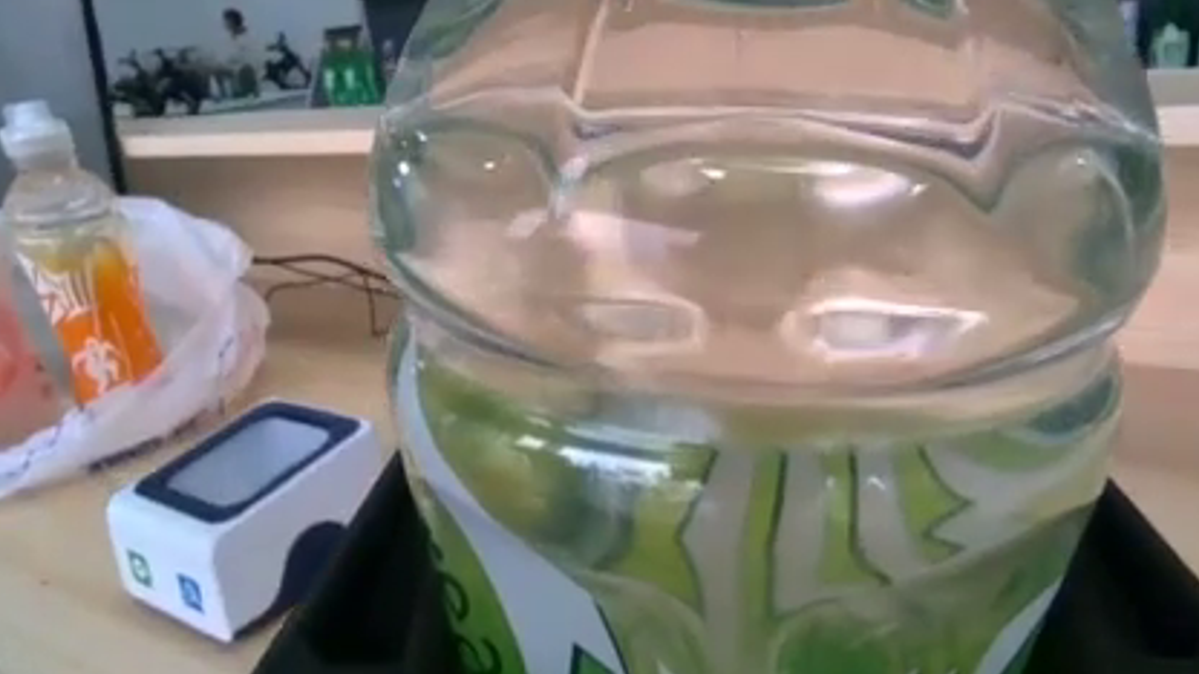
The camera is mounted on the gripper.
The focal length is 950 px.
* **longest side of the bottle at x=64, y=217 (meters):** 0.190
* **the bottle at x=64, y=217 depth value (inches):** 24.1
